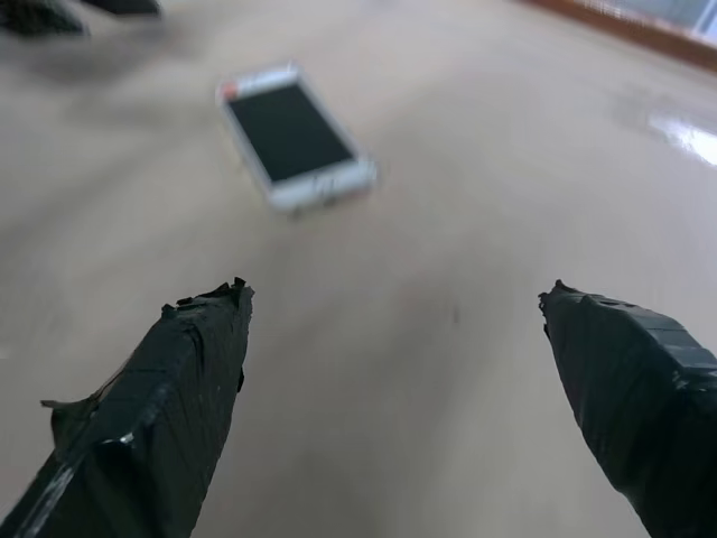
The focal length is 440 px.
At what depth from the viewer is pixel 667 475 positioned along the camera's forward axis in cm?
6.3

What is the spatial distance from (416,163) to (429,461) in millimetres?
149

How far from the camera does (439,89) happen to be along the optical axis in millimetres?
270

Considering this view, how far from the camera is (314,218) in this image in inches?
8.28

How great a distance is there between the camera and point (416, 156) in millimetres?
234

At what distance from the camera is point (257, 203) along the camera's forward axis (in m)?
0.216

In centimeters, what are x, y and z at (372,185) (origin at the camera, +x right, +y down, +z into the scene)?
(0.9, -4.1, 22.2)

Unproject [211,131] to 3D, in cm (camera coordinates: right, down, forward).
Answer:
(-8.1, -7.7, 24.9)

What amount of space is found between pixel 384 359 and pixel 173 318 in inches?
3.98

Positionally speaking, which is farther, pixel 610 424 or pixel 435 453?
pixel 435 453

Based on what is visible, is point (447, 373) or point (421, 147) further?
point (421, 147)

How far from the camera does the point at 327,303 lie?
0.180m

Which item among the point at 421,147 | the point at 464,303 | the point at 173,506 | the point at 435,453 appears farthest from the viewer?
the point at 421,147

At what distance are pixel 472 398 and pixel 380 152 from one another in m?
0.138

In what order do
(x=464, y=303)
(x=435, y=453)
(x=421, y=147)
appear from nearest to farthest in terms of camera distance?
1. (x=435, y=453)
2. (x=464, y=303)
3. (x=421, y=147)

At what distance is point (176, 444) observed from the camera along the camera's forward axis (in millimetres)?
62

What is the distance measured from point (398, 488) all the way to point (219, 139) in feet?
0.654

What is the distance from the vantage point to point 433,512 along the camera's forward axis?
0.404 ft

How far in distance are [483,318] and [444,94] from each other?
156mm

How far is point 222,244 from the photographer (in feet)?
0.658

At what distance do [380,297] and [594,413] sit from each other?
109mm

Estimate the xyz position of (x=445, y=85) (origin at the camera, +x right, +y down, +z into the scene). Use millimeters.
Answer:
(57, -113, 272)

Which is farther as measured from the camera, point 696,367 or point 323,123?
point 323,123
